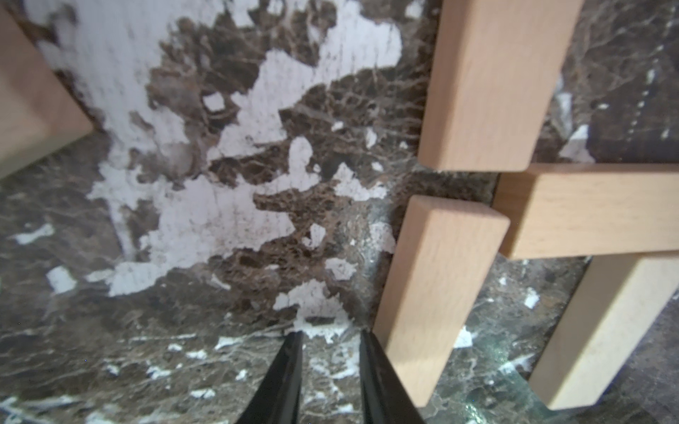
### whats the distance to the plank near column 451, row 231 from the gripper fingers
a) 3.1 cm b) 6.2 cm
b)

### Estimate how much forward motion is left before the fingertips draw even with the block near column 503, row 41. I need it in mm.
6 mm.

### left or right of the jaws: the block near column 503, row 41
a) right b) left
a)

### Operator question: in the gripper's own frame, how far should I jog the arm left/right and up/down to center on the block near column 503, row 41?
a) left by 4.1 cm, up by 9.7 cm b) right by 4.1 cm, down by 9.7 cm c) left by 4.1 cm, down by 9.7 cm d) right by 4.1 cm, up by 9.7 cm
d)

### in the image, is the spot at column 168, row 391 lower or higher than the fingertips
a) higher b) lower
b)

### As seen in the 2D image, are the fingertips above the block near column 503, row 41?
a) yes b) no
b)

